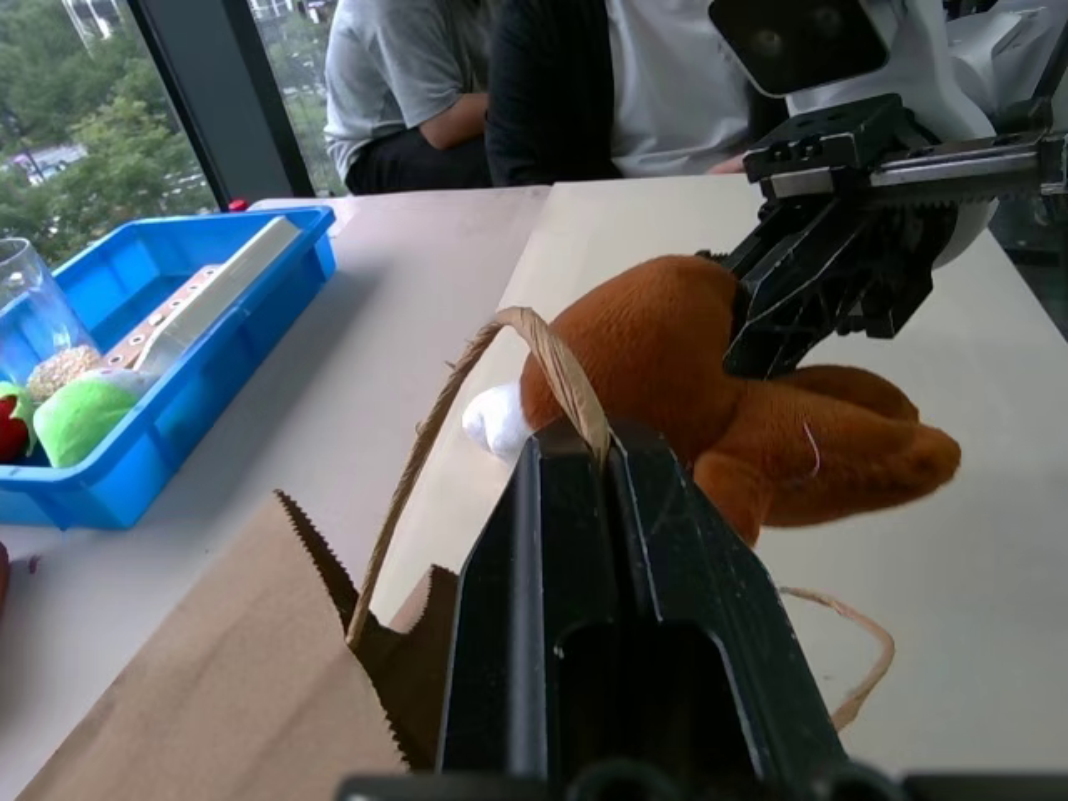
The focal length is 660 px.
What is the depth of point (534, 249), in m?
0.61
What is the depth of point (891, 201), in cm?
16.6
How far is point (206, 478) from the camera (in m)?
0.43
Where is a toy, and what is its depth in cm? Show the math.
Position in the image: (821, 443)
Edges: (617, 277), (870, 509)
Apparent size = sqrt((870 - 617)^2 + (509 - 277)^2) = 343 px
Physical size ≈ 8.3 cm
Distance = focal length * physical size / apparent size = 660 * 8.3 / 343 = 16.0 cm
